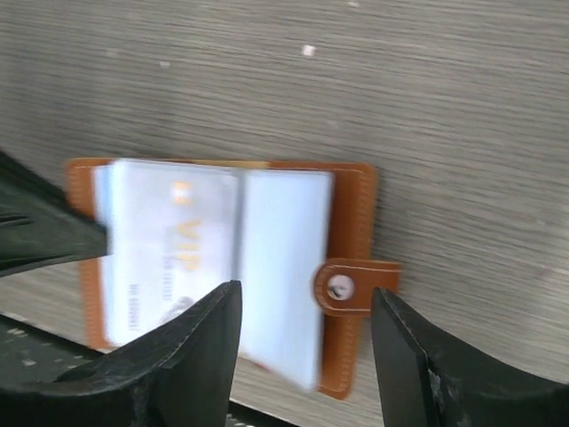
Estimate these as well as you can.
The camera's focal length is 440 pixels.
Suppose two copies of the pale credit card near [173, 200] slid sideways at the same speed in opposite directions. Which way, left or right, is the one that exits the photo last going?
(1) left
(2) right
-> (2) right
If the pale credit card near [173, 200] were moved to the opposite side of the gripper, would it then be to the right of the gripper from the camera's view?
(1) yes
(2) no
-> (1) yes
